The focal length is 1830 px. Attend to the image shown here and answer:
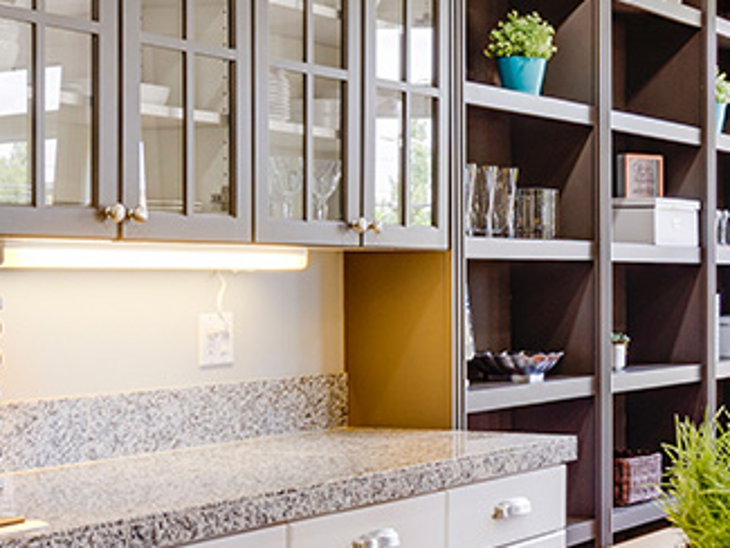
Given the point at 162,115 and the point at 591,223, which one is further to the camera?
the point at 591,223

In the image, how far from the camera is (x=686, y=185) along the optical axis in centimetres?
603

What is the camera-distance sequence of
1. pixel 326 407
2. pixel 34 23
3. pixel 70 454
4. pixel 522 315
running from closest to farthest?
pixel 34 23 → pixel 70 454 → pixel 326 407 → pixel 522 315

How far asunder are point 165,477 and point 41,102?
748mm

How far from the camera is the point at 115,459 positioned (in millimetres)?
3592

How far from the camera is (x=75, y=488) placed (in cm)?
309

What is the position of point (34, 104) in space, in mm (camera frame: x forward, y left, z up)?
(2932, 536, 275)

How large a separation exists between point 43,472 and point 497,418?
2072mm

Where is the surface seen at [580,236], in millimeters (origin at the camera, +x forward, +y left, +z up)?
(5086, -583, 103)

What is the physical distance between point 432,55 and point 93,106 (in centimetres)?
136

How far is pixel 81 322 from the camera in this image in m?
3.57

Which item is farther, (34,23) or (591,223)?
(591,223)

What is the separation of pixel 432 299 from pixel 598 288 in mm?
842

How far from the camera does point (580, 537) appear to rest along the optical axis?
4.97 metres

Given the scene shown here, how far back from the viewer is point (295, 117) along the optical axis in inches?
146

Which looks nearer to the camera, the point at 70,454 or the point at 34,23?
the point at 34,23

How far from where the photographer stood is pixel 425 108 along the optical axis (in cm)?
423

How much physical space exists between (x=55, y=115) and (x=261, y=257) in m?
1.09

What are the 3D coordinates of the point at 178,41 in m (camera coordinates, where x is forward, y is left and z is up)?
(3.31, 0.34, 0.42)

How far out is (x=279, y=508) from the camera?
10.2 ft

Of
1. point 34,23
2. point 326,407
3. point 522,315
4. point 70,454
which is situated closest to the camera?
point 34,23

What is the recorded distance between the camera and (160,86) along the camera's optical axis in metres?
3.27

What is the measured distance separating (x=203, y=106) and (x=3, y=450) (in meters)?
0.73
